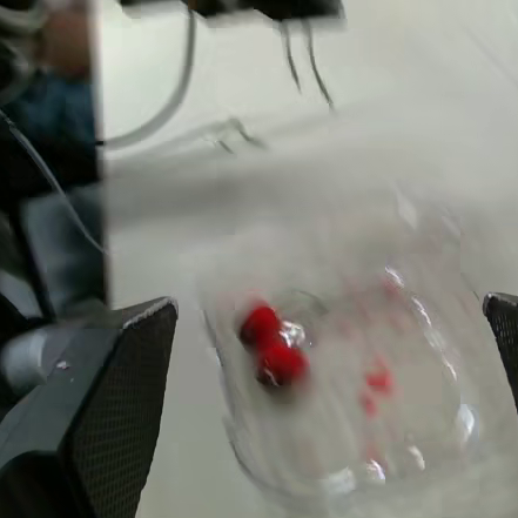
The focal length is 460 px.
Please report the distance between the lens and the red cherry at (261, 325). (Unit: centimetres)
~30.2 cm

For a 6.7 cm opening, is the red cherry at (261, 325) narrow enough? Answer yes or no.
yes

